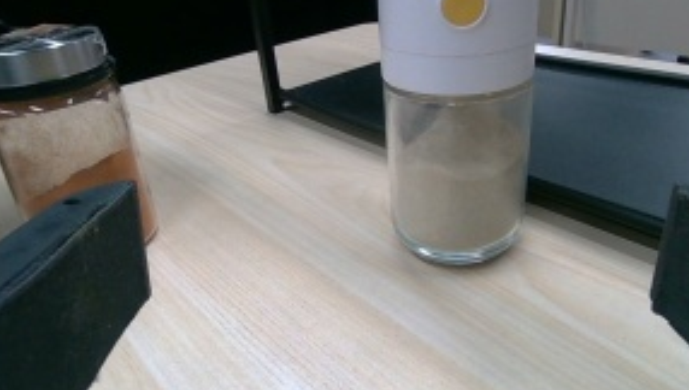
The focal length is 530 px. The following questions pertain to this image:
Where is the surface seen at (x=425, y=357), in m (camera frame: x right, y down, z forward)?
(0.028, 0.056, 0.185)

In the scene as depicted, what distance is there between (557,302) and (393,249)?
0.07 metres

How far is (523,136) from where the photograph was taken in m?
0.21

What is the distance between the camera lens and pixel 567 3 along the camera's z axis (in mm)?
1487

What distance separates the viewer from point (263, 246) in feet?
0.83

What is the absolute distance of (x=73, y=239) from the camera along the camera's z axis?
73mm

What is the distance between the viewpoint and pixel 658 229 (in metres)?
0.22

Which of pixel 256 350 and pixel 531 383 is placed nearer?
pixel 531 383

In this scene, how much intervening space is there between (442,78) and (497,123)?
0.098 ft

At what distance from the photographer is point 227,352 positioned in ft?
0.65

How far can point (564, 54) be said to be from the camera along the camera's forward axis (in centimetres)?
48.0

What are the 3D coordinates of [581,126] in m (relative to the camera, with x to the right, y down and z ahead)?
(0.149, -0.043, 0.324)

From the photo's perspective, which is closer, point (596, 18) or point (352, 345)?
point (352, 345)

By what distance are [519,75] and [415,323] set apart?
0.330 ft

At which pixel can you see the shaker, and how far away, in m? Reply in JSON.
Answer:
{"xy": [458, 99], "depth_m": 0.192}

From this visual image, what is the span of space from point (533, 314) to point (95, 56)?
0.21 m

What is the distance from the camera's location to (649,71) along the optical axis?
0.40 metres

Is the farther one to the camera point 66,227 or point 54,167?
point 54,167
